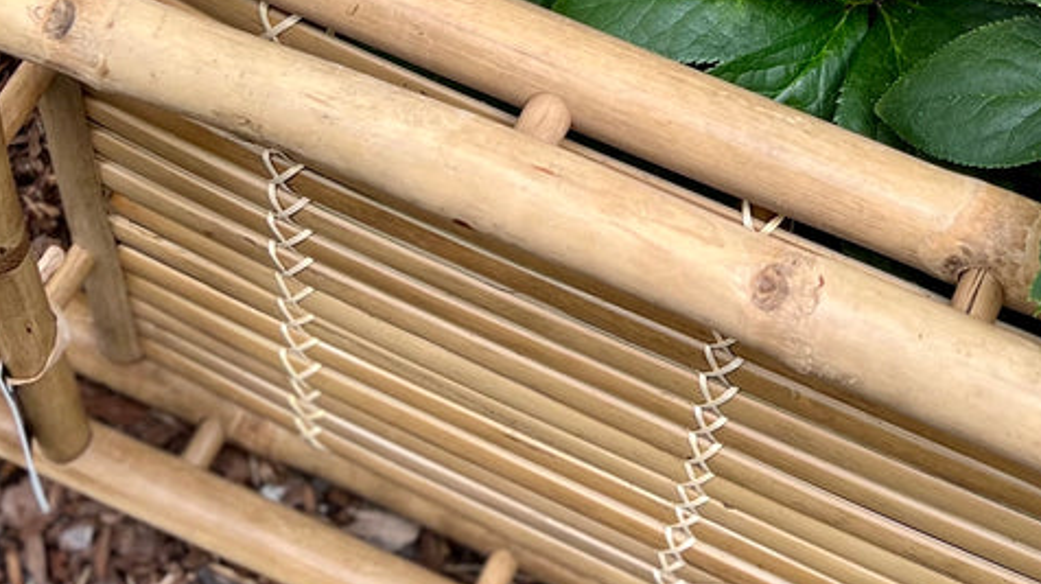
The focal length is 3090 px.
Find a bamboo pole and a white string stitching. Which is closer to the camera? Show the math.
Bamboo pole: at (849, 335), depth ~ 86.5 cm
White string stitching: at (291, 294), depth ~ 103.0 cm
Compare the depths: 86.5 < 103.0
Answer: bamboo pole
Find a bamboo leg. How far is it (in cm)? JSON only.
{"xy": [73, 143], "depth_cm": 103.6}
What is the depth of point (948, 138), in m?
0.913
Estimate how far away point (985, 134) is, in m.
0.913
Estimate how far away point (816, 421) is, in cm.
93.7
